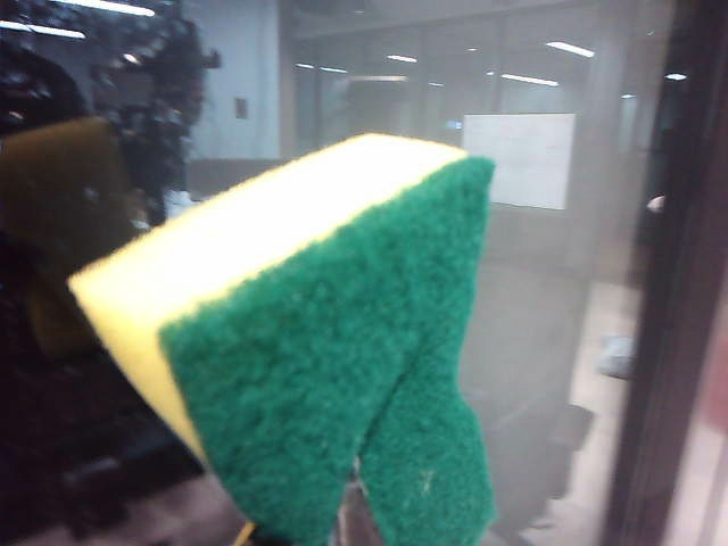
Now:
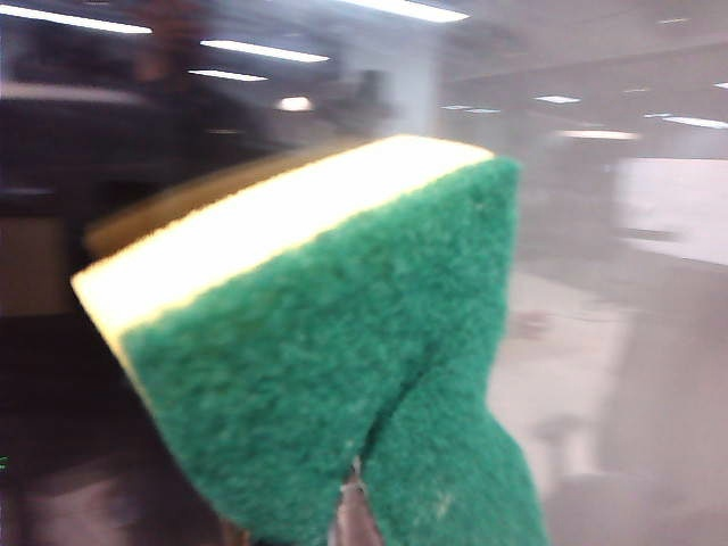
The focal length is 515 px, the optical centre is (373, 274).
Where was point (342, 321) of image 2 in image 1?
moved
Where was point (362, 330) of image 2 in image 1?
moved
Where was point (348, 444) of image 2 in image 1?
moved
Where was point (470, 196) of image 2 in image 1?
moved
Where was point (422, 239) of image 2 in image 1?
moved
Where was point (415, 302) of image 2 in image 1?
moved
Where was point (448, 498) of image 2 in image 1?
moved
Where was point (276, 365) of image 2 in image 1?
moved
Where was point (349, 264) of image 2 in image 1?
moved
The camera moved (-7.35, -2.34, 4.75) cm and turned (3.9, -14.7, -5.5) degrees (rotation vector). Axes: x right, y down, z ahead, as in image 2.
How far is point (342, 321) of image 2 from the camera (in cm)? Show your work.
Same point in image 1: it moved, so can't triangulate
Depth ≈ 7.7 cm
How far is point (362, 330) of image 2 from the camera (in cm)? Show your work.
Same point in image 1: it moved, so can't triangulate
Depth ≈ 7.9 cm
